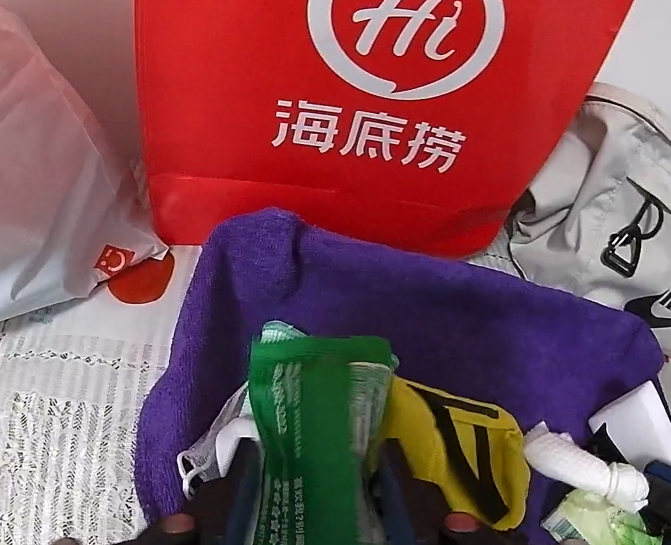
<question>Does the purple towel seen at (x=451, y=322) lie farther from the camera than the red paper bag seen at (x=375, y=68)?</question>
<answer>yes</answer>
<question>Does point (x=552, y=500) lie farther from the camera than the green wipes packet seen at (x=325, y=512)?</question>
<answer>yes</answer>
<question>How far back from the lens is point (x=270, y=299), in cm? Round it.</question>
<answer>about 20 cm</answer>
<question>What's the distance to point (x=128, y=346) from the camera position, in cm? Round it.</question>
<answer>about 18 cm</answer>
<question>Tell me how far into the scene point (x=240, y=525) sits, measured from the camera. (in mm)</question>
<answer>about 76 mm</answer>
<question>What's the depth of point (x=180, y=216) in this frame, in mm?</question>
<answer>about 213 mm</answer>
